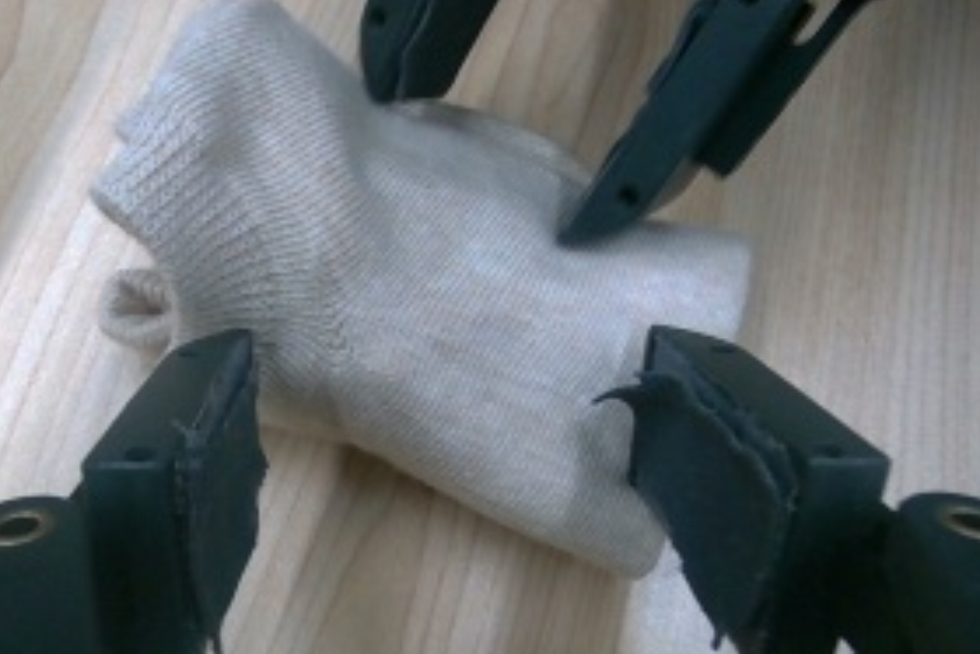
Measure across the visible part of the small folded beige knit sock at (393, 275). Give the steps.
Actual size ≈ 6.2 cm
Opposite edges: (121, 138), (615, 388)
Size in the image = √((615 − 121)² + (388 − 138)²) = 554 px
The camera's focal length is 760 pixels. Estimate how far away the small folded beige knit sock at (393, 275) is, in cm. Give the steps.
Depth = focal length × actual size ÷ size in the image = 760 × 6.2 ÷ 554 = 8.5 cm
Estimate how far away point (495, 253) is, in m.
0.09
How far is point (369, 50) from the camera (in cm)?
11.5
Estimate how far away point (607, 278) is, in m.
0.10
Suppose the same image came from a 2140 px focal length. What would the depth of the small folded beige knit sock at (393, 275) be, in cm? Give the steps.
Depth = focal length × actual size ÷ size in the image = 2140 × 6.2 ÷ 554 = 23.9 cm
